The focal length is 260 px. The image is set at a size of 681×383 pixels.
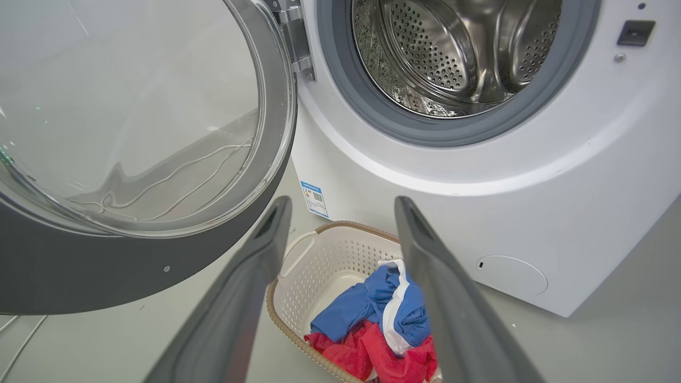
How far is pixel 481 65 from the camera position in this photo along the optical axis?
639 millimetres

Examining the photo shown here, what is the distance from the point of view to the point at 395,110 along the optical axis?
0.460m

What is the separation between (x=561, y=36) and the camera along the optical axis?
256 mm

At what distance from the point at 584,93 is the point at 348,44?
0.329 metres

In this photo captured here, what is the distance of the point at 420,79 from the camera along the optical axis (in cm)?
73.6

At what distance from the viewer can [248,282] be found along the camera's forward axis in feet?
0.247

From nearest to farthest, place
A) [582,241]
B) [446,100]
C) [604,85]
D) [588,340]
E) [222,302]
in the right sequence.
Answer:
[222,302] → [604,85] → [582,241] → [588,340] → [446,100]

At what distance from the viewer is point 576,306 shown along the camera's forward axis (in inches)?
16.93

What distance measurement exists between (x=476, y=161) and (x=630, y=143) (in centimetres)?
16.6

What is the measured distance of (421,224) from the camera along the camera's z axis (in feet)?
0.297

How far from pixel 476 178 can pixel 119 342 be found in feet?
2.692

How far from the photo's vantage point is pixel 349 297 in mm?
502

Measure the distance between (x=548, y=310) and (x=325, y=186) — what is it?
50.8cm

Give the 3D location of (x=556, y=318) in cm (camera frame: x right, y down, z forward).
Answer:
(42.0, 24.9, 48.3)

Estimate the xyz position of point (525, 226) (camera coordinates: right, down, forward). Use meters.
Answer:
(0.285, 0.058, 0.391)

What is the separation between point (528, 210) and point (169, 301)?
78.2cm

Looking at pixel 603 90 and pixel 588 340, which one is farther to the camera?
pixel 588 340

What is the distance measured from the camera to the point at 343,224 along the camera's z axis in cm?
53.8

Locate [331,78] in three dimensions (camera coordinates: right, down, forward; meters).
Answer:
(-0.011, -0.191, 0.454)

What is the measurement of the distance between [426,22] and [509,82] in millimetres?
254

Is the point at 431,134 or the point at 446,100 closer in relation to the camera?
the point at 431,134

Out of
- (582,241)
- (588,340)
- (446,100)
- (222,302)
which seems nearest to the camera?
(222,302)

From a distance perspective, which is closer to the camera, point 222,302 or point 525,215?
point 222,302
